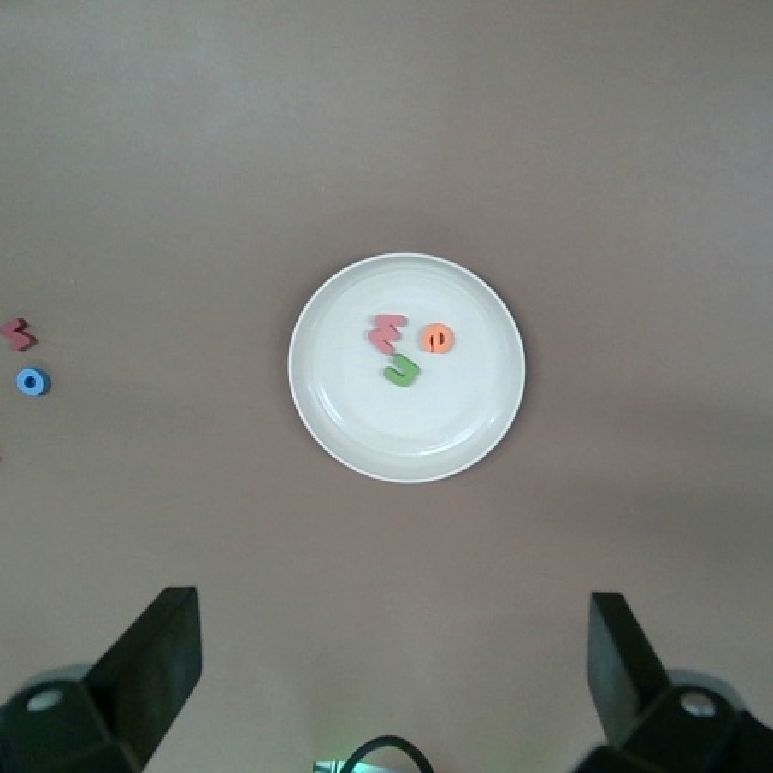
The beige plate @ (353,423): nearer than 20 cm to the end effector's fingertips? Format: JSON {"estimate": false}
